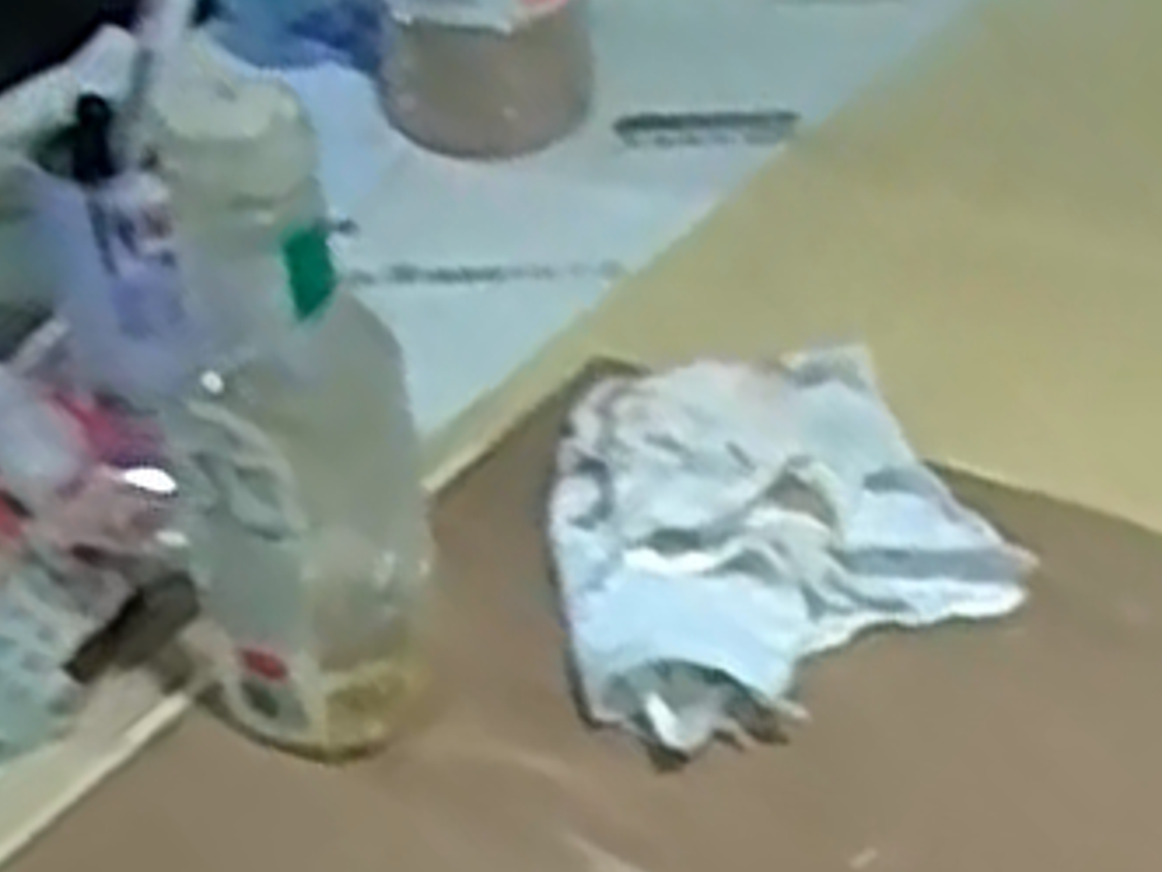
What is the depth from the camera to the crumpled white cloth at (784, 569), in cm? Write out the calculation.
Edges: (552, 559), (1032, 559)
Real size across the view ≈ 15.8 cm
Size in pixels = 1032 − 552 = 480 px
Focal length ≈ 2530 px
Distance = focal length × real size ÷ size in pixels = 2530 × 15.8 ÷ 480 = 83.3 cm
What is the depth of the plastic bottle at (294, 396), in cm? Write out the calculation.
Edges: (221, 47), (316, 755)
Real size across the view ≈ 20.3 cm
Size in pixels = √((316 − 221)² + (755 − 47)²) = 714 px
Distance = focal length × real size ÷ size in pixels = 2530 × 20.3 ÷ 714 = 71.9 cm
